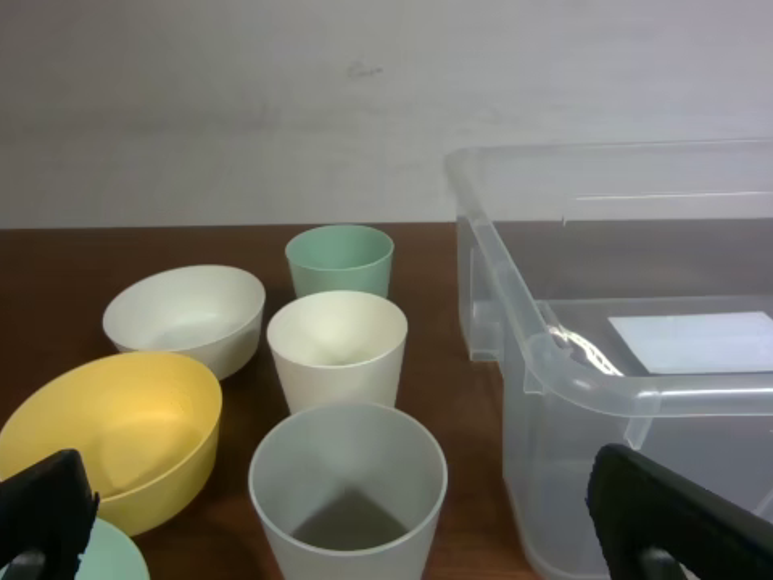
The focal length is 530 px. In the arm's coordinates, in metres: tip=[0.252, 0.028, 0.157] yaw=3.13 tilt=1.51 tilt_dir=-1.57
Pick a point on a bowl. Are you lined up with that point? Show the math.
Bowl: pixel (128, 410)
Going straight down, the gripper lands: below the picture
Offset right in the picture: about -0.151 m
Offset up in the picture: about 0.191 m
Picture right, in the arm's axes = (cos(yaw), sin(yaw)) = (cos(3.13), sin(3.13)) = (-1.000, 0.012)
Picture up, in the arm's axes = (-sin(yaw), cos(yaw)) = (-0.012, -1.000)
Move = offset right * picture right + offset up * picture up = -0.151 * (-1.000, 0.012) + 0.191 * (-0.012, -1.000) = (0.149, -0.193) m
New position = tip + move = (0.252, 0.028) + (0.149, -0.193) = (0.401, -0.165) m
Length of the move = sqrt(0.149^2 + (-0.193)^2) = 0.244 m
Lined up (within 0.02 m)? 0.244 >= 0.02, so no
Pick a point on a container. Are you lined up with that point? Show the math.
Container: pixel (661, 256)
Going straight down, the gripper lands: below the picture
Offset right in the picture: about 0.248 m
Offset up in the picture: about 0.317 m
Picture right, in the arm's axes = (cos(yaw), sin(yaw)) = (cos(3.13), sin(3.13)) = (-1.000, 0.012)
Picture up, in the arm's axes = (-sin(yaw), cos(yaw)) = (-0.012, -1.000)
Move = offset right * picture right + offset up * picture up = 0.248 * (-1.000, 0.012) + 0.317 * (-0.012, -1.000) = (-0.252, -0.314) m
New position = tip + move = (0.252, 0.028) + (-0.252, -0.314) = (0.000, -0.286) m
Length of the move = sqrt((-0.252)^2 + (-0.314)^2) = 0.403 m
Lined up (within 0.02 m)? 0.403 >= 0.02, so no
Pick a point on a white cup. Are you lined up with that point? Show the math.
White cup: pixel (335, 335)
Going straight down, the gripper lands: below the picture
Offset right in the picture: about -0.012 m
Offset up in the picture: about 0.208 m
Picture right, in the arm's axes = (cos(yaw), sin(yaw)) = (cos(3.13), sin(3.13)) = (-1.000, 0.012)
Picture up, in the arm's axes = (-sin(yaw), cos(yaw)) = (-0.012, -1.000)
Move = offset right * picture right + offset up * picture up = -0.012 * (-1.000, 0.012) + 0.208 * (-0.012, -1.000) = (0.010, -0.208) m
New position = tip + move = (0.252, 0.028) + (0.010, -0.208) = (0.262, -0.180) m
Length of the move = sqrt(0.010^2 + (-0.208)^2) = 0.208 m
Lined up (within 0.02 m)? 0.208 >= 0.02, so no
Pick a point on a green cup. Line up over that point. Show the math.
Green cup: pixel (338, 255)
Going straight down, the gripper lands: below the picture
Offset right in the picture: about -0.013 m
Offset up in the picture: about 0.304 m
Picture right, in the arm's axes = (cos(yaw), sin(yaw)) = (cos(3.13), sin(3.13)) = (-1.000, 0.012)
Picture up, in the arm's axes = (-sin(yaw), cos(yaw)) = (-0.012, -1.000)
Move = offset right * picture right + offset up * picture up = -0.013 * (-1.000, 0.012) + 0.304 * (-0.012, -1.000) = (0.009, -0.304) m
New position = tip + move = (0.252, 0.028) + (0.009, -0.304) = (0.261, -0.276) m
Length of the move = sqrt(0.009^2 + (-0.304)^2) = 0.304 m
Lined up before moving (within 0.02 m)? 0.304 >= 0.02, so no
